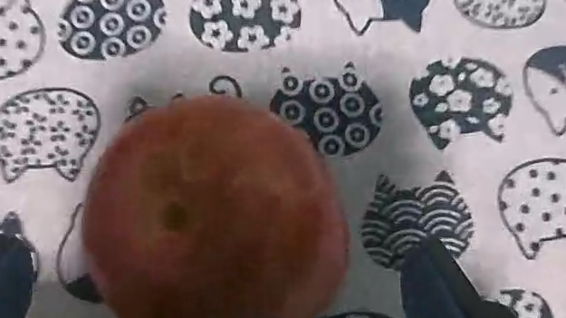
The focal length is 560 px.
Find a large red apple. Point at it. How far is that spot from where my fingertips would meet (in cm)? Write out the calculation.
Where the fingertips would meet: pixel (220, 254), depth ≈ 12.9 cm
Large red apple: pixel (217, 240), depth ≈ 12.6 cm
Forward = object depth − fingertip depth = 12.6 − 12.9 = -0.3 cm
Right of the fingertips ≈ -0.1 cm
Down from the fingertips ≈ -0.4 cm
Straight-line distance = √(forward² + right² + down²) = √((-0.3)² + (-0.1)² + (-0.4)²) = 0.5 cm
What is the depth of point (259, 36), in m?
0.205
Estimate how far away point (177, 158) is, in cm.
13.5
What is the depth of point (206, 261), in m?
0.126
